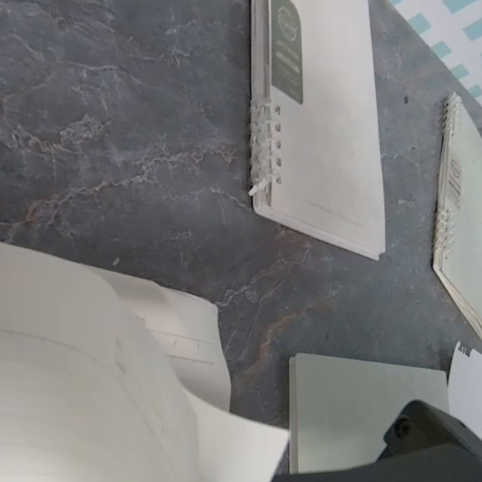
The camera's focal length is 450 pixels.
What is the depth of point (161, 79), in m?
0.215
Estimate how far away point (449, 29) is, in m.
0.494
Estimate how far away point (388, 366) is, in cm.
32.6
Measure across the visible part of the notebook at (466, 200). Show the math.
True span ≈ 22.4 cm
Edge pixels: (464, 316), (468, 115)
Apparent span = √((468 - 464)² + (316 - 115)²) = 201 px
